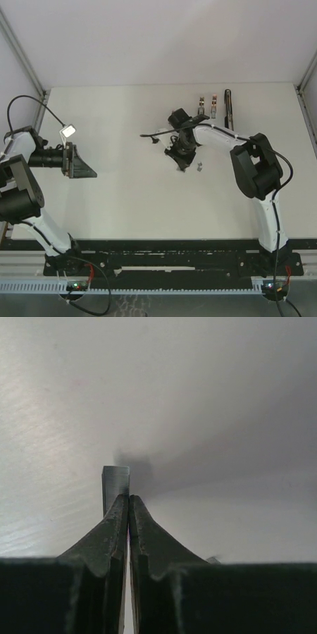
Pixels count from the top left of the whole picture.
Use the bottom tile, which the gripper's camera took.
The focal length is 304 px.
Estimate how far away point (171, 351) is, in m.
0.12
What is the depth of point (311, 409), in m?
0.12
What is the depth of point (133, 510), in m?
0.12
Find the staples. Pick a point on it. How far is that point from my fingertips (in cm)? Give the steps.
Where the fingertips would meet: pixel (127, 500), depth ≈ 14.9 cm
Staples: pixel (115, 480), depth ≈ 15.1 cm
Ahead = object depth − fingertip depth = 15.1 − 14.9 = 0.2 cm
Right of the fingertips ≈ -0.6 cm
Down from the fingertips ≈ -0.9 cm
Straight-line distance = √(ahead² + right² + down²) = √(0.2² + (-0.6)² + (-0.9)²) = 1.1 cm
